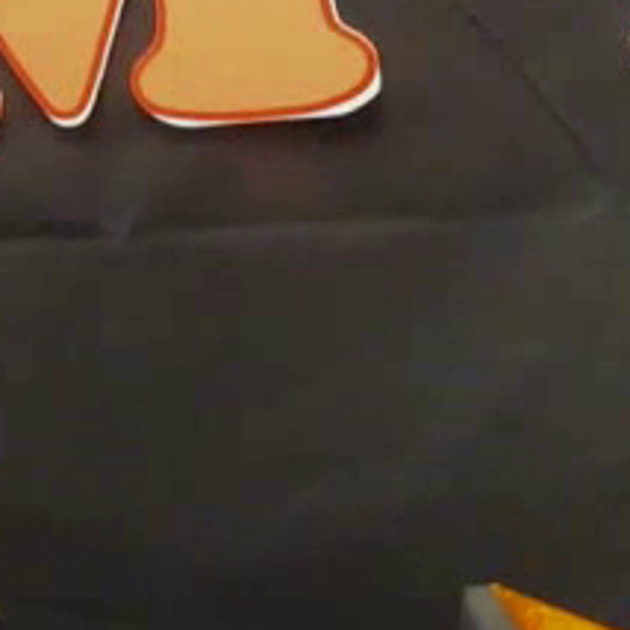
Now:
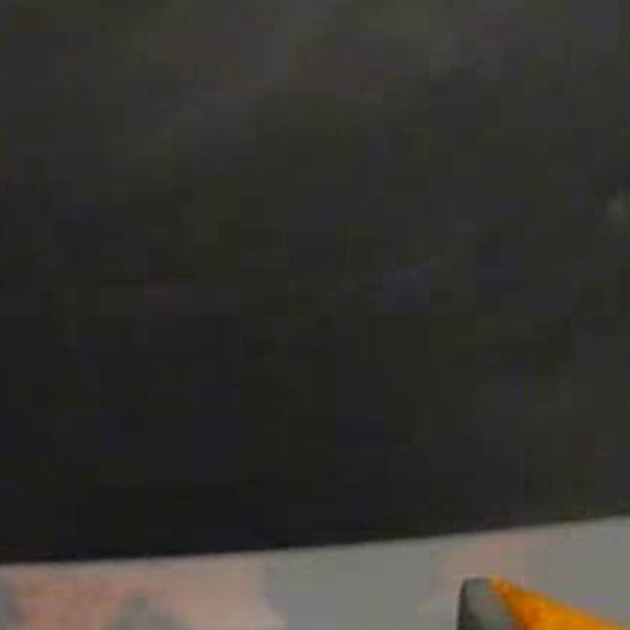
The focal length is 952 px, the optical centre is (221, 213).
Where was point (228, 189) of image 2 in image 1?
[381, 561]
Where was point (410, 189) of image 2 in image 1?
[574, 565]
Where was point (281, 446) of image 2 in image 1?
out of view
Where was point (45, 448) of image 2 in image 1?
out of view
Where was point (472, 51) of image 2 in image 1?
out of view
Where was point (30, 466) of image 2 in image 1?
out of view
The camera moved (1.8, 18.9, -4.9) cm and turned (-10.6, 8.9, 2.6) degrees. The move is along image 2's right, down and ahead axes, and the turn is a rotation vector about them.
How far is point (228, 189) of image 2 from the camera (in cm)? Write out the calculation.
In image 1: (381, 561)
Lens distortion: too large to triangulate
Estimated depth ≈ 76.1 cm
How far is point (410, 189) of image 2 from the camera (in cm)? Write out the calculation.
In image 1: (574, 565)
Lens distortion: too large to triangulate
Estimated depth ≈ 75.2 cm
